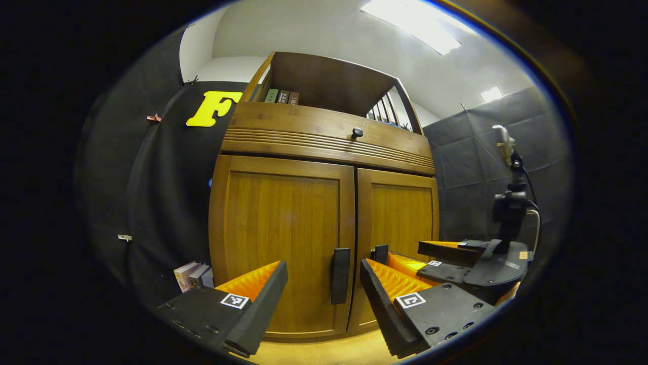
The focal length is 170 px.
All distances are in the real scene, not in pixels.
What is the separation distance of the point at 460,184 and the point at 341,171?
3.543ft

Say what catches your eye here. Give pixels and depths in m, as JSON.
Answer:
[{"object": "wooden shoe cabinet", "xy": [324, 213], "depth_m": 0.299}]

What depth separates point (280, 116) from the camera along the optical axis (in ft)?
1.050

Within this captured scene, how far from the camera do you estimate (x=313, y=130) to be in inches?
13.03

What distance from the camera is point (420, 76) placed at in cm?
143.6

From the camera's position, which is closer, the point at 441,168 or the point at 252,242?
the point at 252,242

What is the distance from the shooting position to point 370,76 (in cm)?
57.1

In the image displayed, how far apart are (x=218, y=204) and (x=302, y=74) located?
0.705 meters

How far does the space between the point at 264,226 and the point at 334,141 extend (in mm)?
240

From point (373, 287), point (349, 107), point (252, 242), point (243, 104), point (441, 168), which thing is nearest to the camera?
point (373, 287)

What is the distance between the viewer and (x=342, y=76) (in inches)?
23.19

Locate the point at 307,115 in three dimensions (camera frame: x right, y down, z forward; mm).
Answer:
(-36, -180, 340)

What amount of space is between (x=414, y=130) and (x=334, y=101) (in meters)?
0.485

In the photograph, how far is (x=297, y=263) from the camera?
0.869 feet

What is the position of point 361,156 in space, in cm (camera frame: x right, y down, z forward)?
(8.6, -7.0, 34.3)

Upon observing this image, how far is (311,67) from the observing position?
1.755ft

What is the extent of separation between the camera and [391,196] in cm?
34.3

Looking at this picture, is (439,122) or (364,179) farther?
(439,122)
